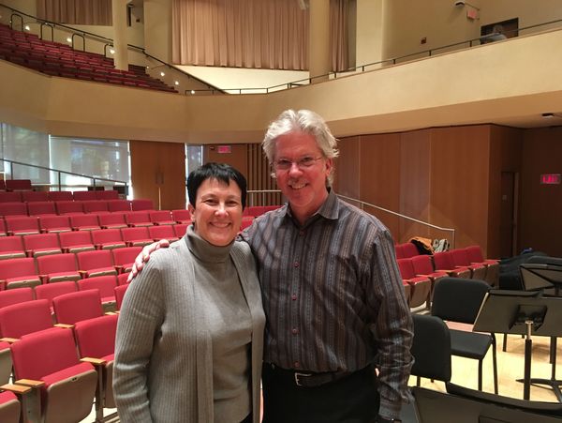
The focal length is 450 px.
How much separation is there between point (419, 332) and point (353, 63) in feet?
37.5

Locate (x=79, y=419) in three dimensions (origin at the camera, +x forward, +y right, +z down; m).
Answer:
(2.46, -1.11, 1.15)

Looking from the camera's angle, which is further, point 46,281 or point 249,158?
point 249,158

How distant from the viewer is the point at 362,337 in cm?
127

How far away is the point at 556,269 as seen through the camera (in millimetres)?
3494

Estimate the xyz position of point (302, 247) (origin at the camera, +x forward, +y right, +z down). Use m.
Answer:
(1.31, 0.06, 0.10)

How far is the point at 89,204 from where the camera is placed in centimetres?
792

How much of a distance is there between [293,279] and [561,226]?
841cm

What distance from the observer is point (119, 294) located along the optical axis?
356 centimetres

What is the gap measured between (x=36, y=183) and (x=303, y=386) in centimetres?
1078

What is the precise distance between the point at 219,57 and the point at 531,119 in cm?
864

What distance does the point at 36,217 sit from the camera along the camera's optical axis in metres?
6.30

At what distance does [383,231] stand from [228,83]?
12504 mm

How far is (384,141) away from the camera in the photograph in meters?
9.53

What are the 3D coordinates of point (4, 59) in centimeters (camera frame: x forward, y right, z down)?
(821, -510, -280)

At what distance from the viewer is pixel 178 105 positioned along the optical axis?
429 inches

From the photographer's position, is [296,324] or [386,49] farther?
[386,49]

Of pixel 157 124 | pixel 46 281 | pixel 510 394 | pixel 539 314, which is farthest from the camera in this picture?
pixel 157 124

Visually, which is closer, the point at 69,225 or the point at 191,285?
the point at 191,285

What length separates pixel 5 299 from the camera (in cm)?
330

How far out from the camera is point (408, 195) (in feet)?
30.1

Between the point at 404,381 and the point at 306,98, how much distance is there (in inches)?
343

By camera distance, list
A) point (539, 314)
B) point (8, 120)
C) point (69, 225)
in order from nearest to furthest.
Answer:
point (539, 314) → point (69, 225) → point (8, 120)
